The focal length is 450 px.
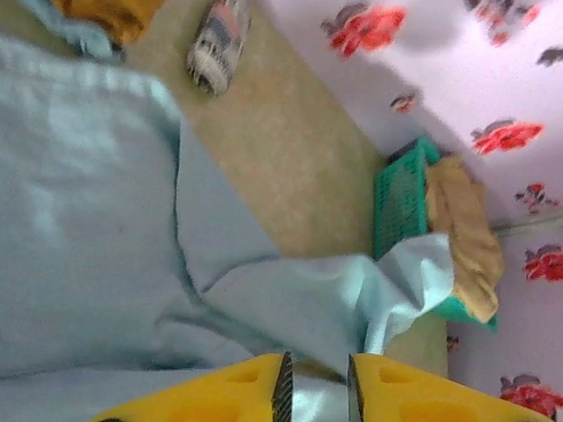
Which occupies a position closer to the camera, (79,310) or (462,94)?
(79,310)

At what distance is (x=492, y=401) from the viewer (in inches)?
2.65

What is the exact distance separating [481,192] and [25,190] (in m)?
0.783

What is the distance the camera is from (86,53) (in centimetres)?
38.6

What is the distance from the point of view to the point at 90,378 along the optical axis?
310 millimetres

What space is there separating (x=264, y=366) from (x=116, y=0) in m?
0.356

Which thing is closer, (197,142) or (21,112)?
(21,112)

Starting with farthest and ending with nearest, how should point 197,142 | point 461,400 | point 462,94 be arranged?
point 462,94
point 197,142
point 461,400

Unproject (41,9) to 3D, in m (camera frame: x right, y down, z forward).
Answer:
(-0.181, -0.152, 0.350)

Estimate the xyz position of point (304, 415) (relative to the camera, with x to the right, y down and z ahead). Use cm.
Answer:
(2.5, 21.5, 47.3)

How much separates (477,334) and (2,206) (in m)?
0.895

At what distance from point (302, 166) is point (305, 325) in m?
0.219

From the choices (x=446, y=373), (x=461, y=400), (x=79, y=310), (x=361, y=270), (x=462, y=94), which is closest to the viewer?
(x=461, y=400)

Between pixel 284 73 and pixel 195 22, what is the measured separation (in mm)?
165

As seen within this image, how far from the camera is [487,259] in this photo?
738 mm

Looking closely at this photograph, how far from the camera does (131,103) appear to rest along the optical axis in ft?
1.390

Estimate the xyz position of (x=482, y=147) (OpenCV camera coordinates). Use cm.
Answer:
(36.7, -11.6, 79.7)

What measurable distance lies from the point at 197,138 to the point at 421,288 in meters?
0.355

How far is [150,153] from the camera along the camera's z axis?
0.428 metres

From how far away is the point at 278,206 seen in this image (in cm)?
56.2

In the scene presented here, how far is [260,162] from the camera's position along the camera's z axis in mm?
556

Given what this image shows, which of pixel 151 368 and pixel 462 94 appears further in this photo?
pixel 462 94

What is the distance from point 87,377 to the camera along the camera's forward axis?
309 millimetres
